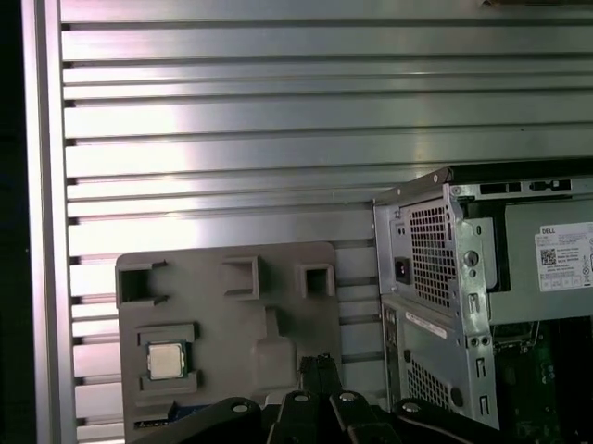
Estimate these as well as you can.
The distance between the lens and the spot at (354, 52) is 39.6 cm.
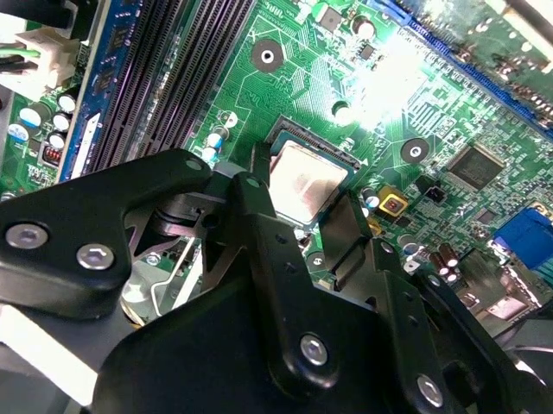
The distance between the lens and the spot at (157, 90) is 13.5 cm.
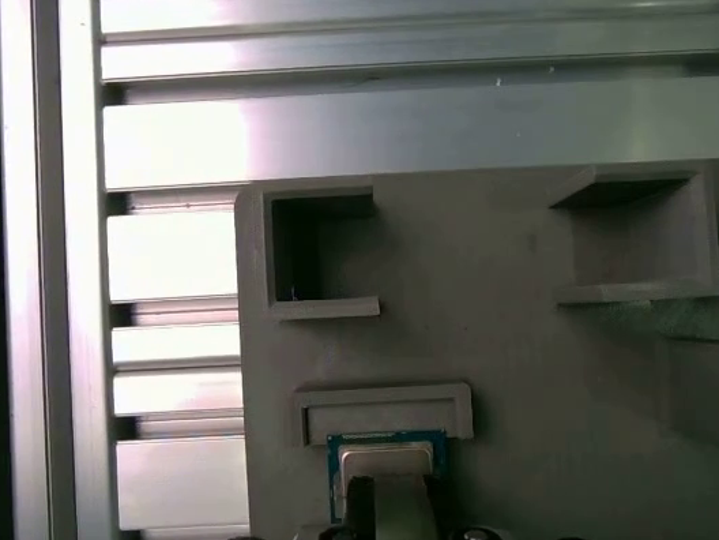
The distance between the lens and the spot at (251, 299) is 18.6 cm.
